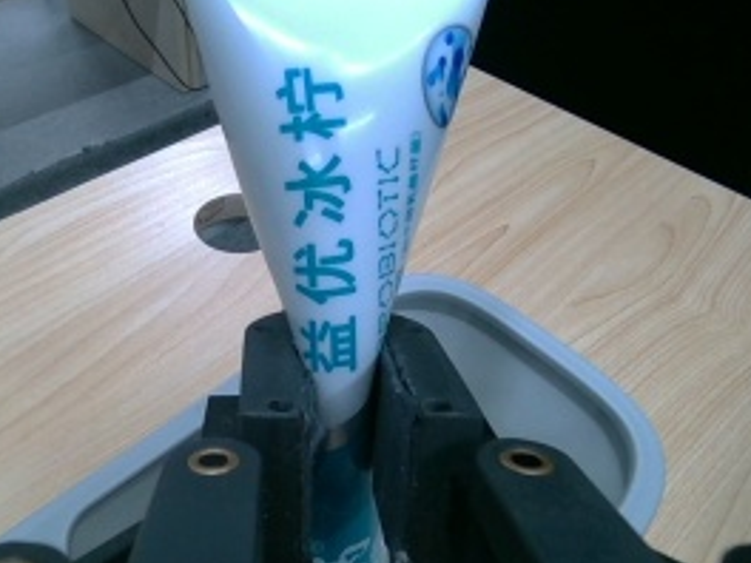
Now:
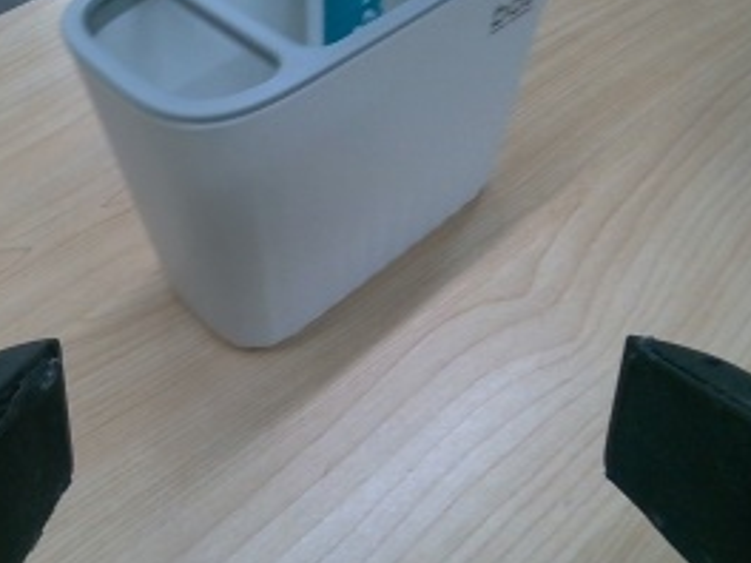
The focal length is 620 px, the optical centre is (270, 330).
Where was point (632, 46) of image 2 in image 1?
[641, 385]
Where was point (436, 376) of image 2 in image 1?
out of view
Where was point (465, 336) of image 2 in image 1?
out of view
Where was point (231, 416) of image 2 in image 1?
out of view
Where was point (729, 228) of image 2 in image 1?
out of view
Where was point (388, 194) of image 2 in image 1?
out of view
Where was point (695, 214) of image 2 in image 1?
out of view
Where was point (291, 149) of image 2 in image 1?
out of view
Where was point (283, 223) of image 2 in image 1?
out of view
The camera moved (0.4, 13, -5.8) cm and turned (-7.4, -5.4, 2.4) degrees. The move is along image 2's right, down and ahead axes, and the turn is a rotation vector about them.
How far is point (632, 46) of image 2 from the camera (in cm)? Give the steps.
Same point in image 1: (641, 385)
Lens distortion: small
Without the rotation = (641, 385) rotated by (7.4, 5.4, -2.4) degrees = (725, 288)
Disparity in y = 288 - 46 = 242 px
Pixels from centre = 288 - 330 = -42 px
Depth = (focal length × move down - pixels from centre × move ahead) / disparity = (620 × 13 - (-42) × (-5.8)) / 242 = (8060 - 243.6) / 242 = 7816.4 / 242 = 32.3 cm
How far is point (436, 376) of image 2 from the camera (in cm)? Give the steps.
Same point in image 1: out of view, so can't triangulate
Depth ≈ 22.4 cm
